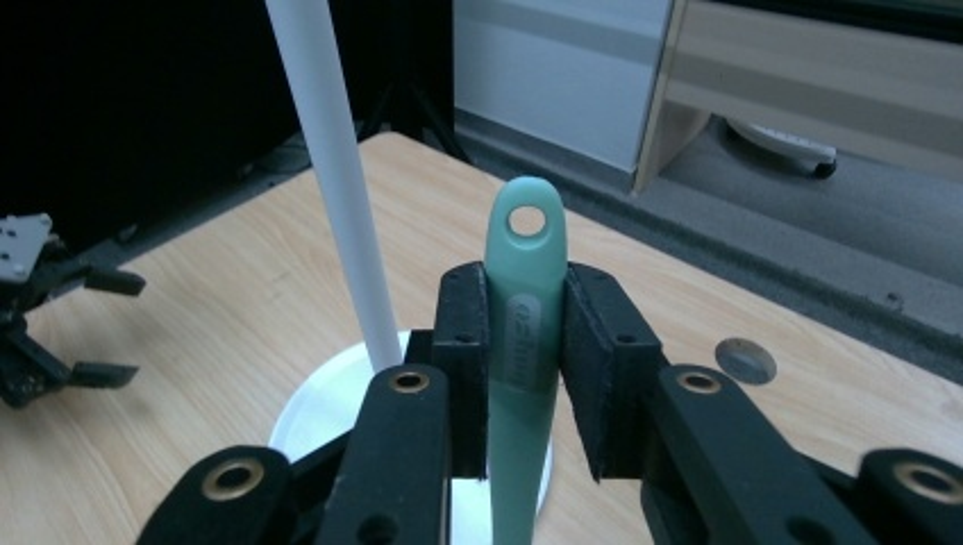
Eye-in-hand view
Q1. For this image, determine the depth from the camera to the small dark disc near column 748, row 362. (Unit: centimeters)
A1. 42.1 centimeters

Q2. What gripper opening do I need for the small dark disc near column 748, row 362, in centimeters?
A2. 4.9 centimeters

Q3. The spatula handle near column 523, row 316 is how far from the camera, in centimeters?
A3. 10.1 centimeters

